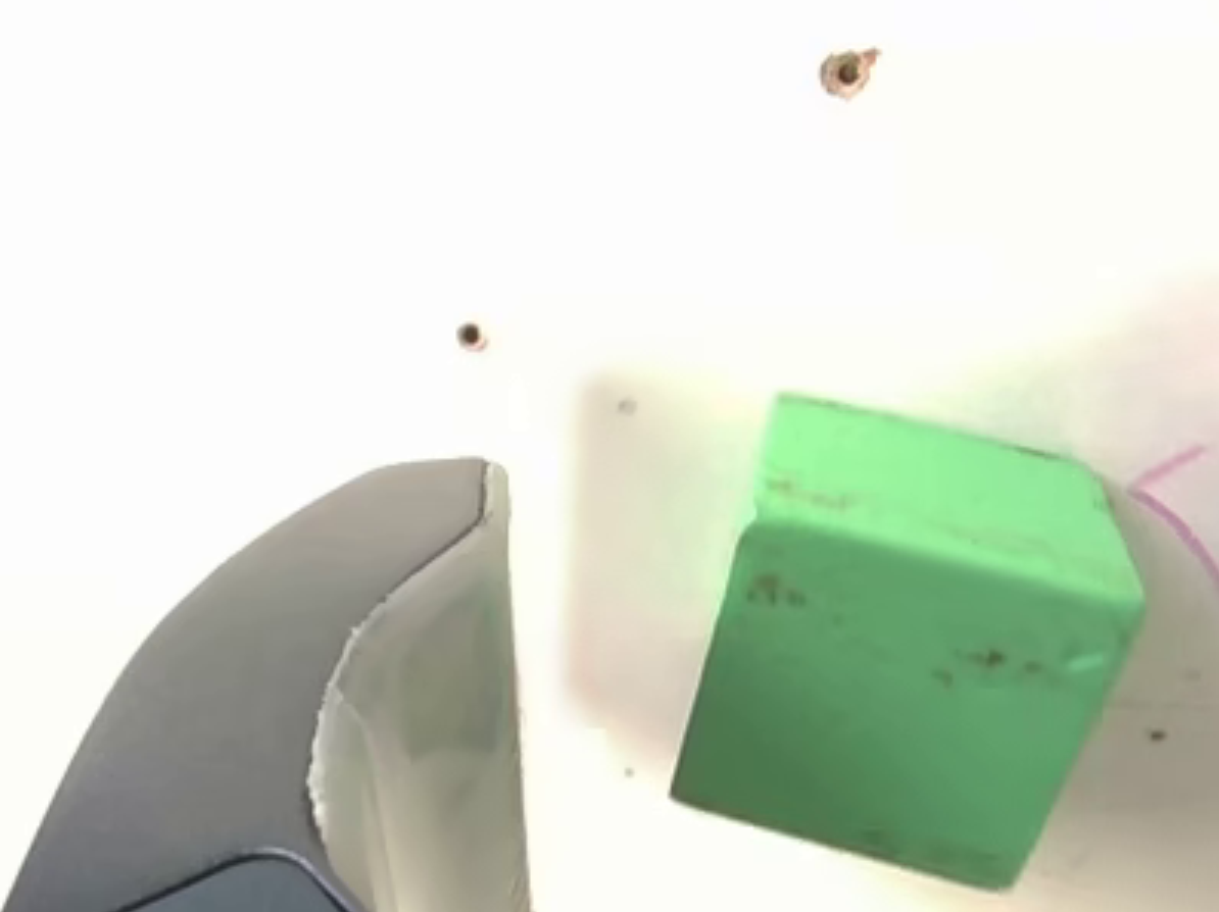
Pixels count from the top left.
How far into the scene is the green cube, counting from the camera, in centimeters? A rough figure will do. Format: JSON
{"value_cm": 12}
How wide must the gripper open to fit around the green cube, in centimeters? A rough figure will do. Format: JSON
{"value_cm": 4}
